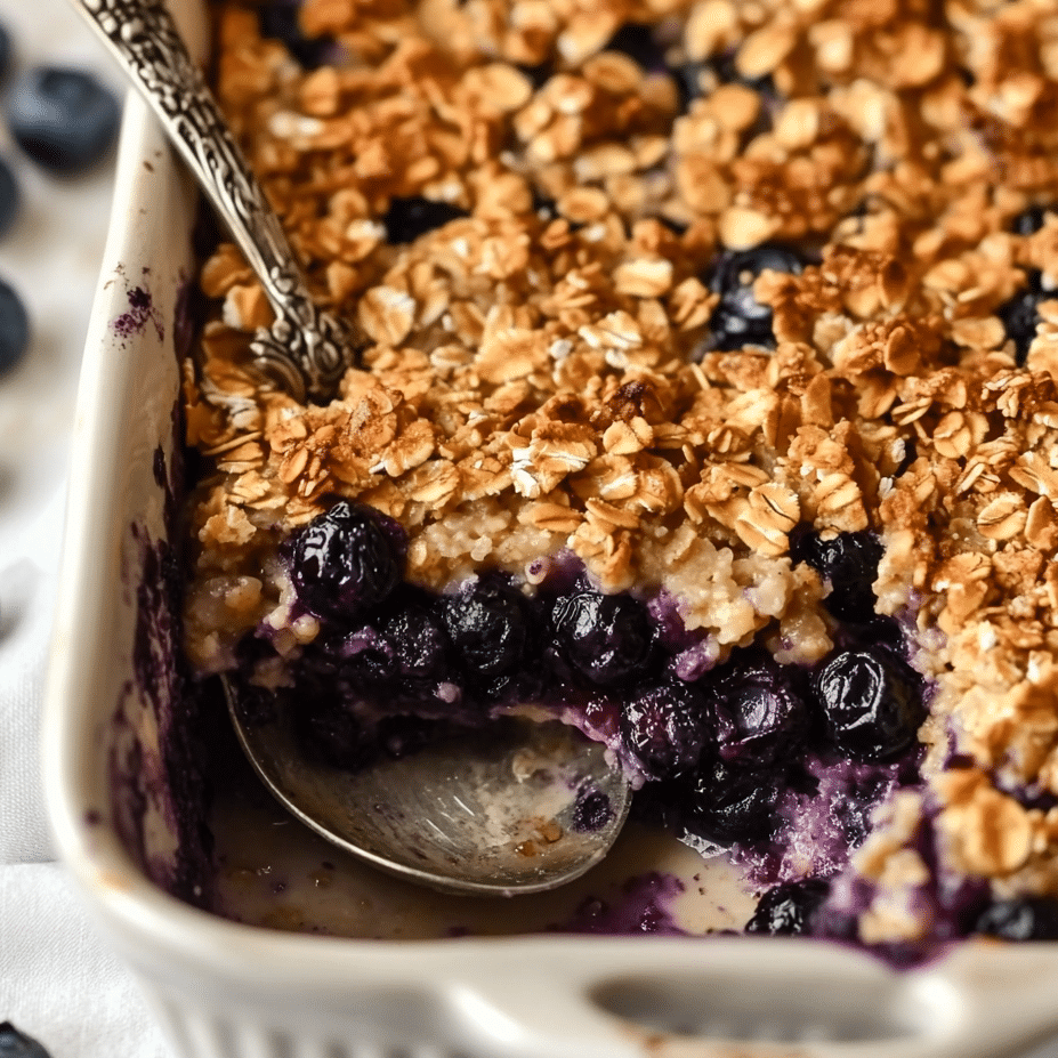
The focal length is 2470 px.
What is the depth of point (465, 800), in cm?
28.2
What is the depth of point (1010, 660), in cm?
25.7
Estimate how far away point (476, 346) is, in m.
0.284
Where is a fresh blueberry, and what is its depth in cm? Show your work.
Pixel: (62, 119)
Edges: (7, 94), (114, 139)
Size in the image = √((114 − 7)² + (139 − 94)²) = 116 px
Actual size ≈ 1.6 cm
Depth = focal length × actual size / size in the image = 2470 × 1.6 / 116 = 34.1 cm
